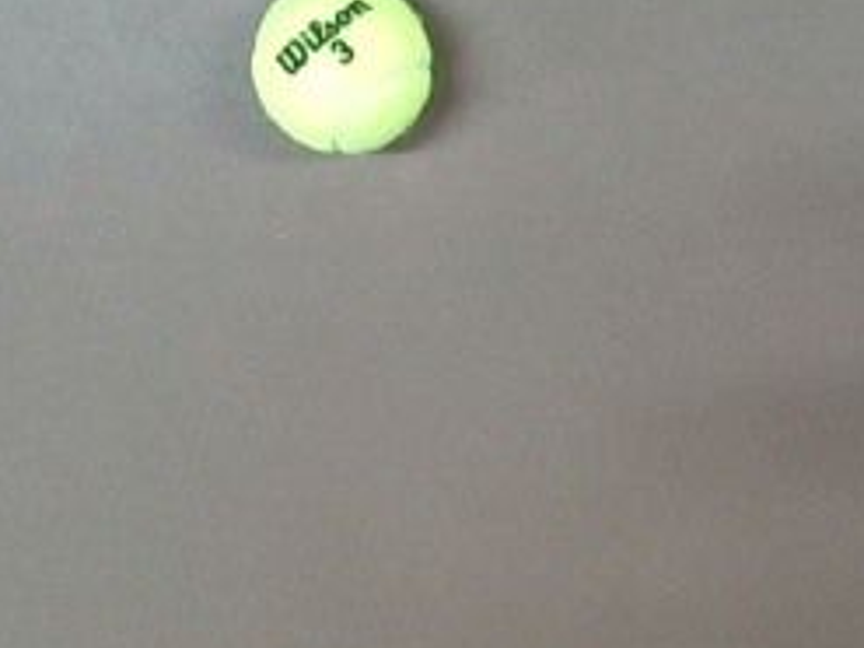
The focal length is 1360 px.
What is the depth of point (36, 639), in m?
0.618
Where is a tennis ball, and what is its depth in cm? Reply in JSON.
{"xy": [341, 61], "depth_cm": 49.8}
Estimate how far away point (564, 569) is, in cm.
60.4
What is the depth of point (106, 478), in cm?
60.1
